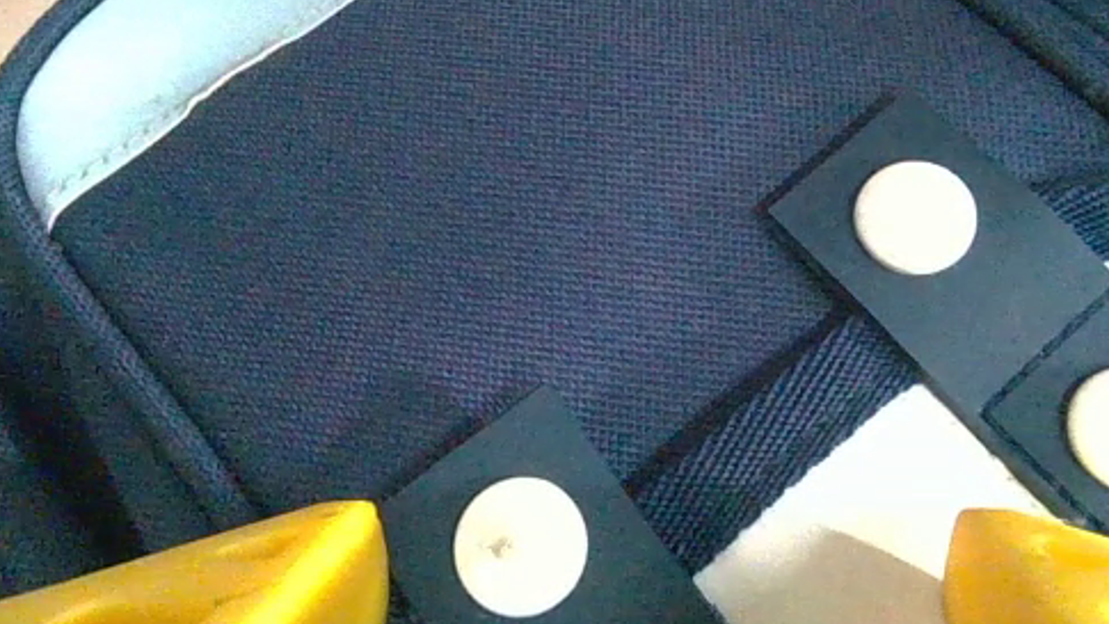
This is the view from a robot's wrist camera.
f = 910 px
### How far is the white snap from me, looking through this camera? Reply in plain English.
Seen from the camera, the white snap lies at a depth of 0.096 meters.

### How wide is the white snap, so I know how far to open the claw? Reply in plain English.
The estimated width of the white snap is 0.014 meters.

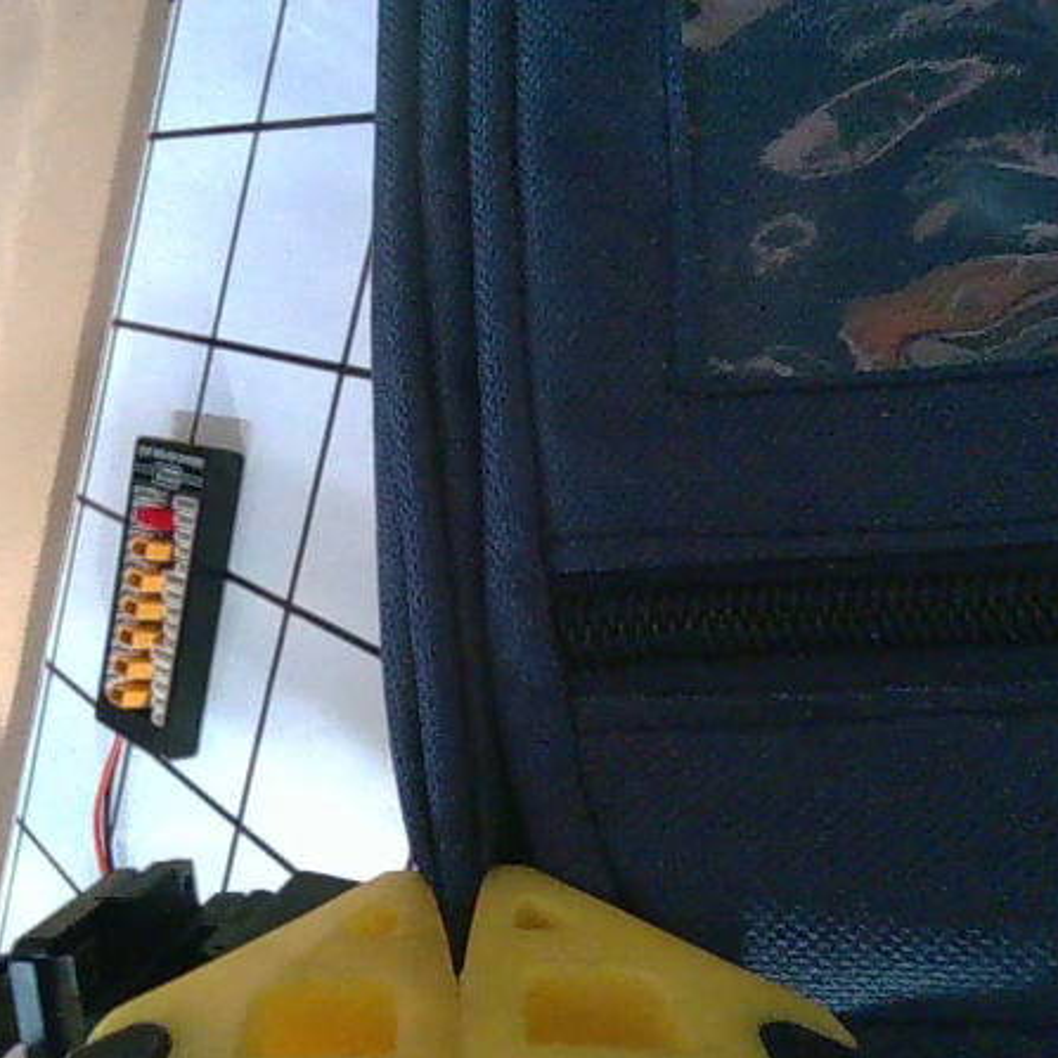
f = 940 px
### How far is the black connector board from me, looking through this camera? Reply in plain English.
Seen from the camera, the black connector board lies at a depth of 0.427 meters.

